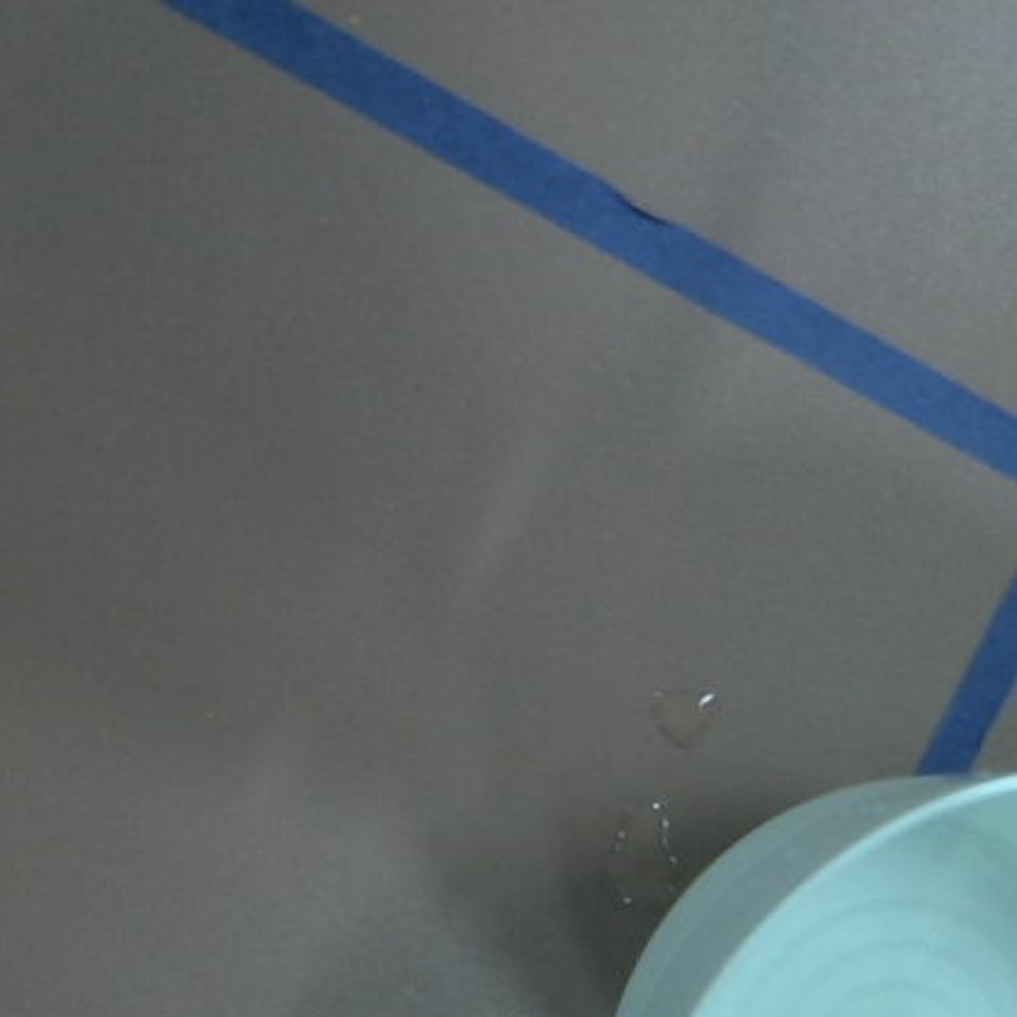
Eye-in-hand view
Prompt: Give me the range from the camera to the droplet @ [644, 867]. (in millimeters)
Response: 199 millimeters

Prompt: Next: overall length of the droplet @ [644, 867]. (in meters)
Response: 0.019 meters

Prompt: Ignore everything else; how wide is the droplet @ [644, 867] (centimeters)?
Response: 1.1 centimeters

